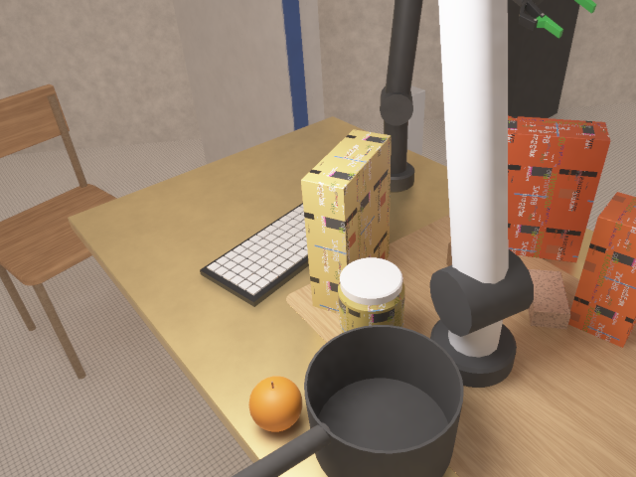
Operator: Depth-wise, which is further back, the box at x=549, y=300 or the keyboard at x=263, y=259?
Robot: the keyboard
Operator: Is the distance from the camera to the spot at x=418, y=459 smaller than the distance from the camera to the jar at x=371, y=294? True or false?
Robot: true
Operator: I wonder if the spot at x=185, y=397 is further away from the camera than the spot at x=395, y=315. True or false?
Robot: true
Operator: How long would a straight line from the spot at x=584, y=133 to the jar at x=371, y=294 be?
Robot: 393mm
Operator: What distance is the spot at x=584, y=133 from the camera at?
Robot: 753mm
